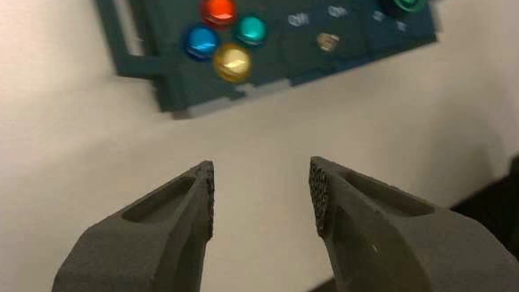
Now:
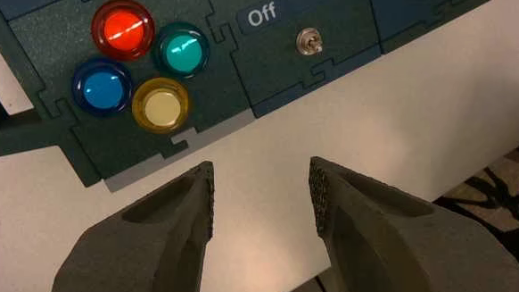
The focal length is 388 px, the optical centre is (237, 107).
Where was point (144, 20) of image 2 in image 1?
[232, 7]
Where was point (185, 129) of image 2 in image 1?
[245, 83]
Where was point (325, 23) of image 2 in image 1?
[335, 33]
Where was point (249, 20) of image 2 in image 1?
[288, 21]
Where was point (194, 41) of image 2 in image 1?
[259, 26]
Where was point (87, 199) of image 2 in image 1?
[146, 162]
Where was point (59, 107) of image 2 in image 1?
[172, 49]
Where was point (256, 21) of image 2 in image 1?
[292, 22]
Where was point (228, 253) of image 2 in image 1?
[248, 238]
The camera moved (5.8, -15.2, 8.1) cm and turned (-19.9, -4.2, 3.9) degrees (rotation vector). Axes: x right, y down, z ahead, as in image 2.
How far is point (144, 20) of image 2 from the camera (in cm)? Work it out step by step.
In image 1: (232, 7)
Lens distortion: small
Without the rotation = (232, 7) rotated by (19.9, 4.2, -3.9) degrees = (249, -159)
Disparity in y = -159 − 20 = -179 px
Pixels from centre = -159 − 107 = -266 px
Depth = (focal length × move down − pixels from centre × move ahead) ÷ disparity = (388 × (-15.2) − (-266) × 8.1) ÷ (-179) = (-5897.6 − (-2154.6)) ÷ (-179) = -3743 ÷ (-179) = 20.9 cm
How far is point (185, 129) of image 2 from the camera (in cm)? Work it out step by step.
In image 1: (245, 83)
Lens distortion: small
Without the rotation = (245, 83) rotated by (19.9, 4.2, -3.9) degrees = (269, -63)
Disparity in y = -63 − 129 = -192 px
Pixels from centre = -63 − 107 = -170 px
Depth = (focal length × move down − pixels from centre × move ahead) ÷ disparity = (388 × (-15.2) − (-170) × 8.1) ÷ (-192) = (-5897.6 − (-1377)) ÷ (-192) = -4520.6 ÷ (-192) = 23.5 cm
